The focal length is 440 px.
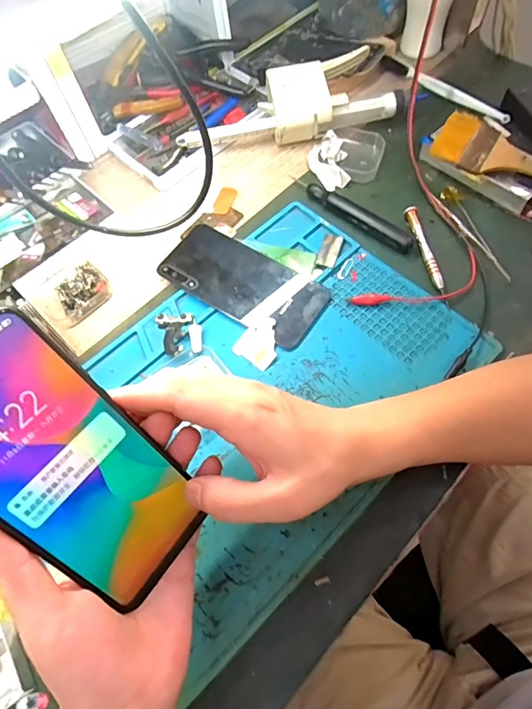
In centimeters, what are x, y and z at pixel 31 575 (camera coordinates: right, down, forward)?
(-10.7, 10.1, 20.4)

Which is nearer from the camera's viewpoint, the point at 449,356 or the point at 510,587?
the point at 449,356

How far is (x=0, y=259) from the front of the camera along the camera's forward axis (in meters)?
0.458

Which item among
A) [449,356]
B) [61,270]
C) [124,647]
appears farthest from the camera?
[61,270]

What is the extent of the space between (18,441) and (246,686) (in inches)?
8.28

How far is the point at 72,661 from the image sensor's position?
202mm

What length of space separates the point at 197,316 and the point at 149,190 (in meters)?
0.174

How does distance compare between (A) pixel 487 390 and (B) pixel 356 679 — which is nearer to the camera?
(A) pixel 487 390

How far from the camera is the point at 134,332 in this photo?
0.403 metres

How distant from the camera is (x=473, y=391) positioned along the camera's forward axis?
0.290m

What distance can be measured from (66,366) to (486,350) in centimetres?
31.8

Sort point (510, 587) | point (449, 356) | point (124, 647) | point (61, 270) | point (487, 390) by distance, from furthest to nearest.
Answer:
1. point (510, 587)
2. point (61, 270)
3. point (449, 356)
4. point (487, 390)
5. point (124, 647)

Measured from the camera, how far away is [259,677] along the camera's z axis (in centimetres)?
27.9

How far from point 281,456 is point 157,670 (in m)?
0.127

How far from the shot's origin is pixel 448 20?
551mm

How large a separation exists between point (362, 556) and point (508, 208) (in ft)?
1.184

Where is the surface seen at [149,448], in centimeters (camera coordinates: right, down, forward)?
(-6.5, 5.3, 24.9)

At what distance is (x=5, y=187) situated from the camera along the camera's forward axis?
0.481m

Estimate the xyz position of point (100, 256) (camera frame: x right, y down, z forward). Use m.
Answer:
(-0.161, -0.096, 0.443)

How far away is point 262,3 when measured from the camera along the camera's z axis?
26.26 inches

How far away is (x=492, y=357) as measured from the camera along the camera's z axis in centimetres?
35.8

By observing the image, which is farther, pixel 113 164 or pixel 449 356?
pixel 113 164

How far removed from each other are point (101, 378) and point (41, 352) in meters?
0.169
